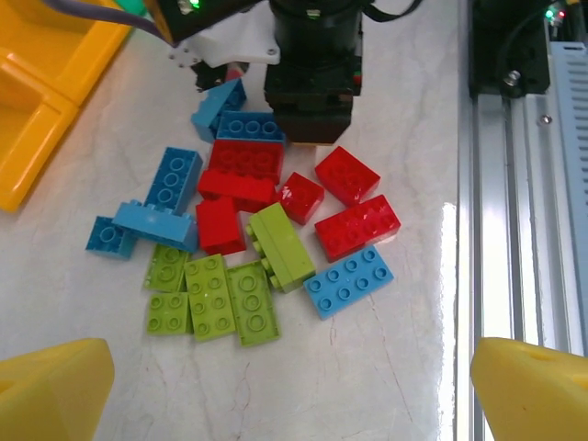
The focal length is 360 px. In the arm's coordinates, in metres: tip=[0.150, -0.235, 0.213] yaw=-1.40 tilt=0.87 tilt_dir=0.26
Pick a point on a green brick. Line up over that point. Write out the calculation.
Green brick: at (258, 326)
Spot straight below the gripper: (317, 370)
Gap right in the picture: about -0.045 m
Gap up in the picture: about 0.033 m
Picture right, in the arm's axes = (cos(yaw), sin(yaw)) = (cos(-1.40), sin(-1.40)) = (0.170, -0.985)
Picture up, in the arm's axes = (-sin(yaw), cos(yaw)) = (0.985, 0.170)
Move = gap right * picture right + gap up * picture up = -0.045 * (0.170, -0.985) + 0.033 * (0.985, 0.170) = (0.025, 0.050) m
New position = tip + move = (0.150, -0.235) + (0.025, 0.050) = (0.175, -0.185) m
Distance to move = sqrt(0.025^2 + 0.050^2) = 0.056 m
Lined up to begin with (within 0.02 m)? 0.056 >= 0.02, so no
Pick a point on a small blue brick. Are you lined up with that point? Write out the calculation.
Small blue brick: at (108, 241)
Spot straight below the gripper: (317, 370)
Gap right in the picture: about -0.173 m
Gap up in the picture: about 0.103 m
Picture right, in the arm's axes = (cos(yaw), sin(yaw)) = (cos(-1.40), sin(-1.40)) = (0.170, -0.985)
Picture up, in the arm's axes = (-sin(yaw), cos(yaw)) = (0.985, 0.170)
Move = gap right * picture right + gap up * picture up = -0.173 * (0.170, -0.985) + 0.103 * (0.985, 0.170) = (0.072, 0.188) m
New position = tip + move = (0.150, -0.235) + (0.072, 0.188) = (0.222, -0.047) m
Distance to move = sqrt(0.072^2 + 0.188^2) = 0.201 m
Lined up (within 0.02 m)? 0.201 >= 0.02, so no
